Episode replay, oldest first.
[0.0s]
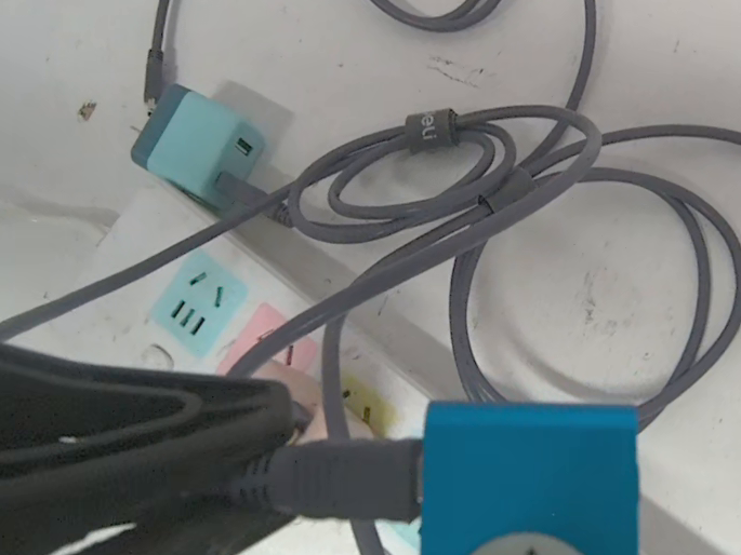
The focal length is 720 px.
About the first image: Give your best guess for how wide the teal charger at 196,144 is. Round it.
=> 5 centimetres.
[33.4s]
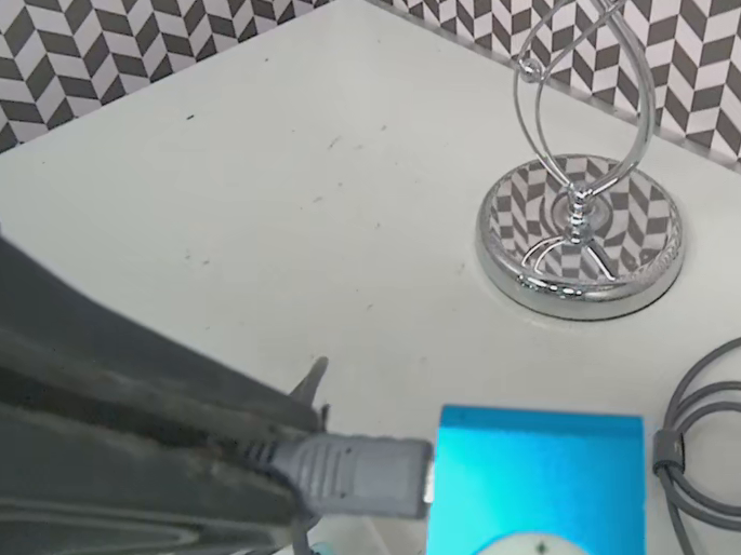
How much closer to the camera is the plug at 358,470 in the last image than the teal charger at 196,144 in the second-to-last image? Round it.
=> 23 centimetres.
